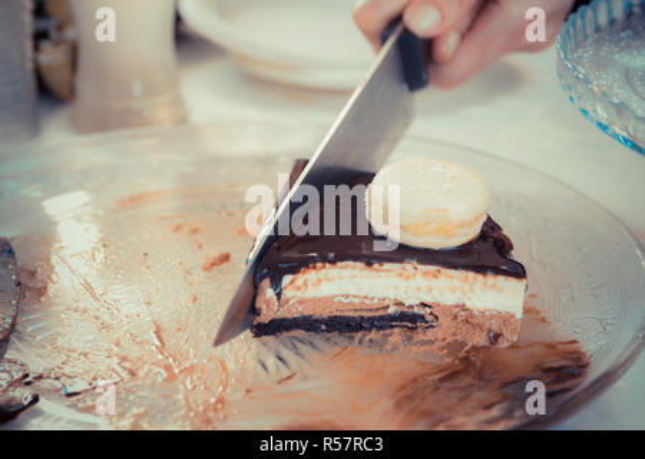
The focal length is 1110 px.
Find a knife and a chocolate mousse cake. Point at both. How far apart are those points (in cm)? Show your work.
Knife: at (344, 149), depth ≈ 45.3 cm
Chocolate mousse cake: at (392, 283), depth ≈ 43.8 cm
Difference across the image ≈ 5.7 cm
Depth difference = 45.3 - 43.8 = 1.5 cm
Distance = sqrt(difference across the image^2 + depth difference^2) = sqrt(5.7^2 + 1.5^2) = 5.9 cm
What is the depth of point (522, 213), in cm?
48.4
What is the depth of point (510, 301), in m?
0.431
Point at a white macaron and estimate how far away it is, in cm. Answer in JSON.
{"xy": [427, 202], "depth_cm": 42.3}
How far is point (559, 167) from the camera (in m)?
0.553
